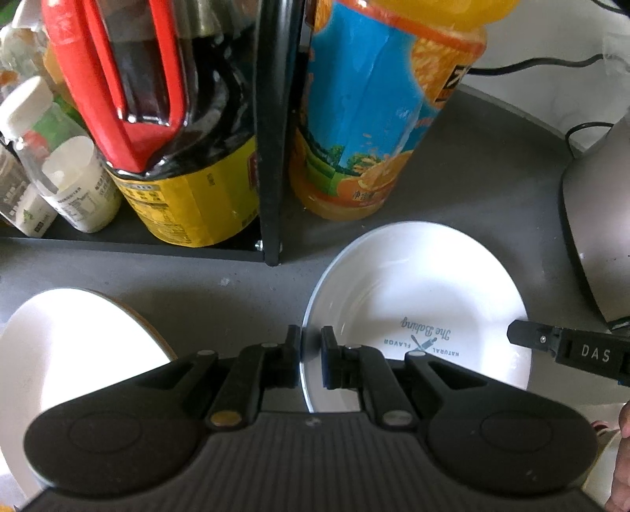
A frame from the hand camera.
The nearer to the camera, of the surface at <317, 351> and the surface at <525, 136>, is the surface at <317, 351>.
From where the picture was taken, the surface at <339, 186> is about eighteen centimetres away.
The camera sees the surface at <209, 243> at a depth of eighteen centimetres.
Judging by eye, the surface at <280, 204> is fourteen centimetres from the camera.
From where the picture was taken, the surface at <448, 276> is about nineteen centimetres away.
From the surface at <448, 276> to the surface at <209, 243> it is seventeen centimetres.
The distance from the camera to the surface at <552, 322> is twenty-three centimetres.
